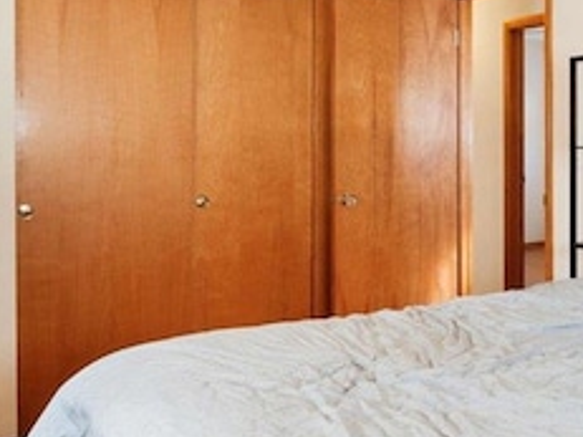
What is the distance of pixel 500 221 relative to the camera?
16.2 feet

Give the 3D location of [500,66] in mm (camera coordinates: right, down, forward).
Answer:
(1444, -1050, 5010)

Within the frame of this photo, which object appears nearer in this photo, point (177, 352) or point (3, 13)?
point (177, 352)

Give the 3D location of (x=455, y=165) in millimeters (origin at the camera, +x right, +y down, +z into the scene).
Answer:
(913, -294, 4108)

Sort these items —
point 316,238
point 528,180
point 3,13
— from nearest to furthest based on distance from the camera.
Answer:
point 3,13
point 316,238
point 528,180

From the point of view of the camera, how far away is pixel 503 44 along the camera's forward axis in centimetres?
498

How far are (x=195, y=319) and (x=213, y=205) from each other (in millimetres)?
524

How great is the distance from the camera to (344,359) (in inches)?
66.7

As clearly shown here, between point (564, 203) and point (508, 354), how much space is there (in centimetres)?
184

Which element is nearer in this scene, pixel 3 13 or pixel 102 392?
pixel 102 392

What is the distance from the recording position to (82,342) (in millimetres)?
3599

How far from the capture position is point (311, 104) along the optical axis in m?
3.89

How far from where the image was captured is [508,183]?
16.2ft

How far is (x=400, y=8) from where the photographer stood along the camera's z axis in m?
3.85

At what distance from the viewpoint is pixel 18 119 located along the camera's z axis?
341 centimetres

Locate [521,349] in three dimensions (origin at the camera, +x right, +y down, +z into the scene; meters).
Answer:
(0.53, 0.31, 1.71)

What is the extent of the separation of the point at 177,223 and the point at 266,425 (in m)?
2.42

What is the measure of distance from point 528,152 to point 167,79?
15.6ft

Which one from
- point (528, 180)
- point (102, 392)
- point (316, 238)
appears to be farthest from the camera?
point (528, 180)

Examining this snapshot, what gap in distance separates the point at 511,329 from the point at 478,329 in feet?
0.28

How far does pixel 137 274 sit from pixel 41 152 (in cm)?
65

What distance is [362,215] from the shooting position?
3.84 meters
